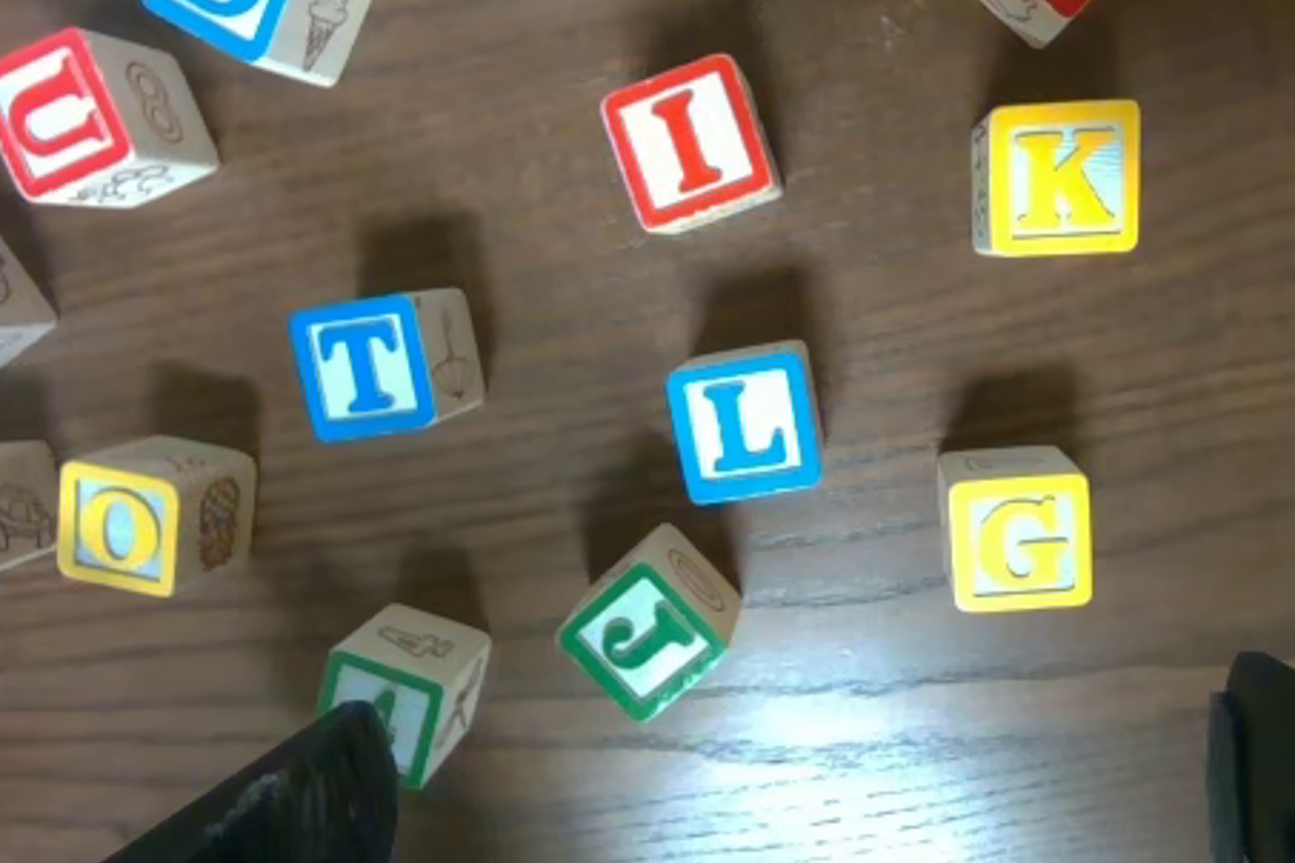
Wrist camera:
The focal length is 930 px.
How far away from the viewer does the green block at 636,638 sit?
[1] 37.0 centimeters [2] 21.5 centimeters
[2] 21.5 centimeters
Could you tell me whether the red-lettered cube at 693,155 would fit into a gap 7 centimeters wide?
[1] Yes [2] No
[1] Yes
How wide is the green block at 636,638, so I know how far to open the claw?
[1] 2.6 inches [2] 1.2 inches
[2] 1.2 inches
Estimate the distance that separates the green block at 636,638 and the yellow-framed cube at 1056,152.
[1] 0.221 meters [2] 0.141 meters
[2] 0.141 meters
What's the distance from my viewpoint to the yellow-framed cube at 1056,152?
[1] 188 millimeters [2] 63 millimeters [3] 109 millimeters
[1] 188 millimeters
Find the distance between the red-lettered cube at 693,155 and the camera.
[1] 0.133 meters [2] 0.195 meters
[2] 0.195 meters
